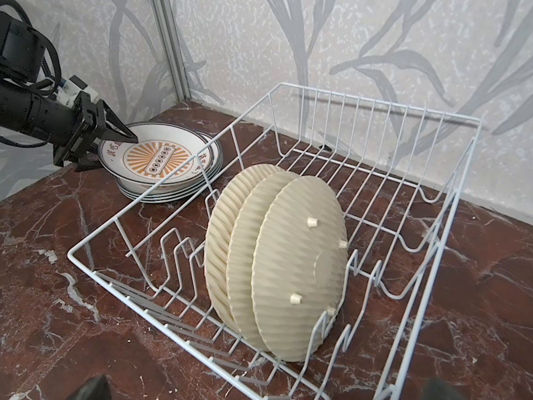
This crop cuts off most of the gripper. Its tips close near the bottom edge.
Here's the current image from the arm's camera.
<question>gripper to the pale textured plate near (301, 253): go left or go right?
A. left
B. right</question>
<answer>B</answer>
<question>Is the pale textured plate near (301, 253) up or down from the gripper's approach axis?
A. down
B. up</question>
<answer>A</answer>
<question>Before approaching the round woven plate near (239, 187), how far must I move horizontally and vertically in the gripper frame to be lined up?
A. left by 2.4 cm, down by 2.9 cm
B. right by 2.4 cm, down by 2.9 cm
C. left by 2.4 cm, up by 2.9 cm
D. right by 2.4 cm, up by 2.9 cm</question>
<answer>A</answer>
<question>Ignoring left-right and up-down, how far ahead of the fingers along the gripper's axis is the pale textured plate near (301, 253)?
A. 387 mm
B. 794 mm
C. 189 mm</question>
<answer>C</answer>
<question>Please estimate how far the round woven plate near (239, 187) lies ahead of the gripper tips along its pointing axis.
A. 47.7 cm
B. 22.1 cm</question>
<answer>B</answer>
